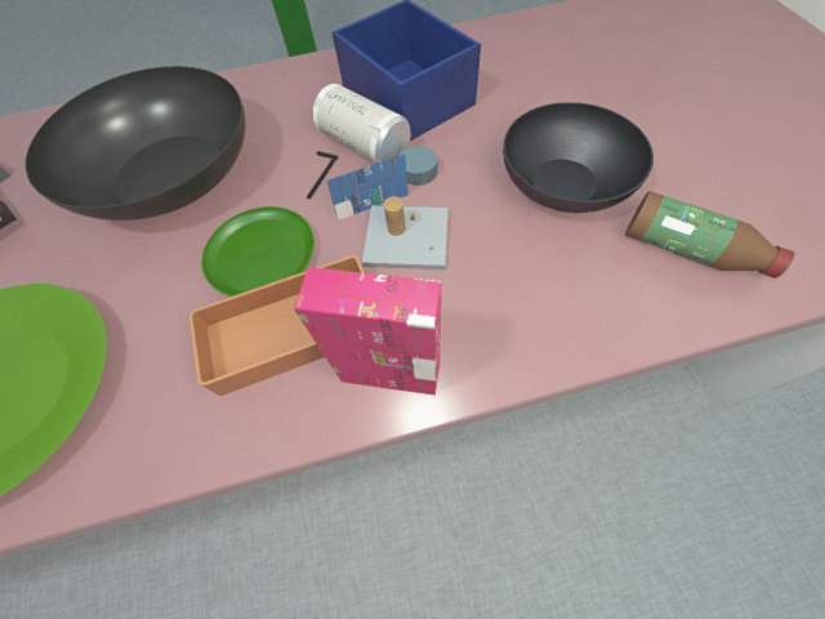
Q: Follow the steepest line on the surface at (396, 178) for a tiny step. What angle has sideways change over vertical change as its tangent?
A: 0 deg.
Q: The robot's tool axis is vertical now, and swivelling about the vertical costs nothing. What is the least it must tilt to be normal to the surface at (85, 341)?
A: 19 deg.
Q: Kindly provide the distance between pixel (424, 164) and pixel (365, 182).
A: 8.9 cm.
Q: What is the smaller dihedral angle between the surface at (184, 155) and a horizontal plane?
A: 0 deg.
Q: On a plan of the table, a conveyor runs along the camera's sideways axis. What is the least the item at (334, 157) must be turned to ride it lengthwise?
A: 69 deg.
